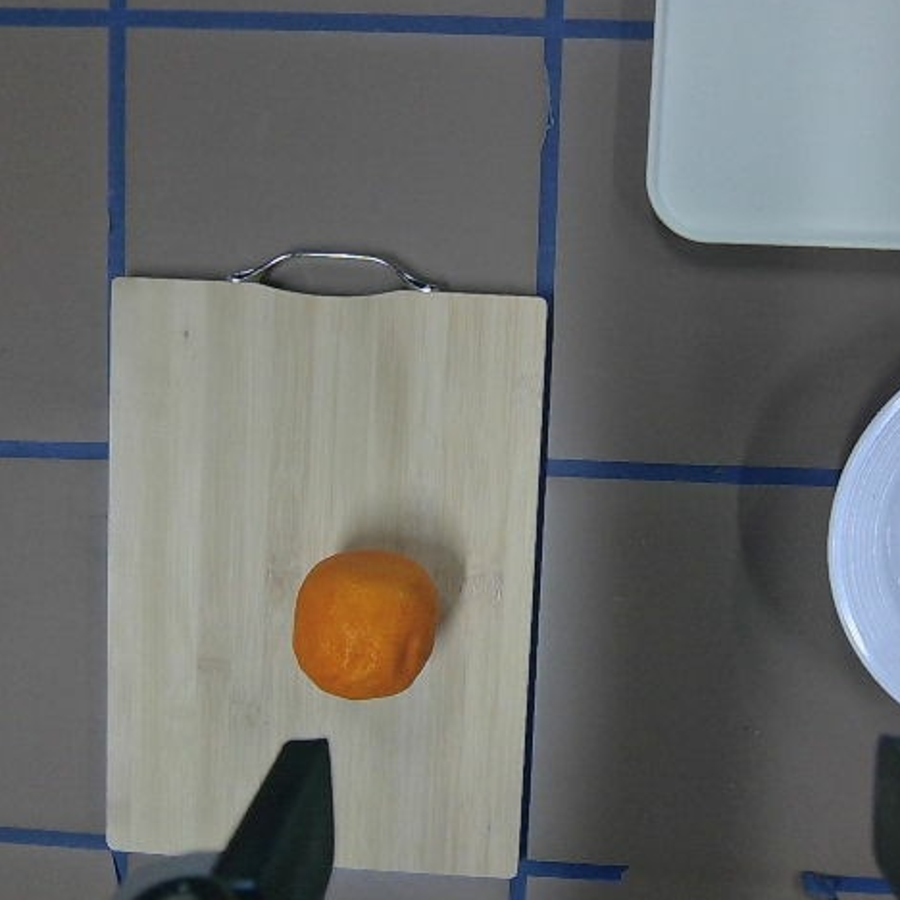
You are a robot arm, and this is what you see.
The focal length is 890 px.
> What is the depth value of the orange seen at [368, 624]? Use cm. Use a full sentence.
The camera sees the orange seen at [368, 624] at a depth of 43.0 cm.
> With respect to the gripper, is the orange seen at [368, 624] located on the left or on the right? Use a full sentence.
The orange seen at [368, 624] lies to the gripper's left.
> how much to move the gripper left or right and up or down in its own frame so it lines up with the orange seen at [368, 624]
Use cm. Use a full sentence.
To line the gripper up with the orange seen at [368, 624] in its own frame, it should move 9.1 cm left and 6.0 cm down.
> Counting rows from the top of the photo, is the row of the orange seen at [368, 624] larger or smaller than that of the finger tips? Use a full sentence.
The row number is smaller for the orange seen at [368, 624].
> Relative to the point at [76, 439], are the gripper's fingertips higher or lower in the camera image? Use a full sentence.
In the camera image, the gripper's fingertips appear lower than the point at [76, 439].
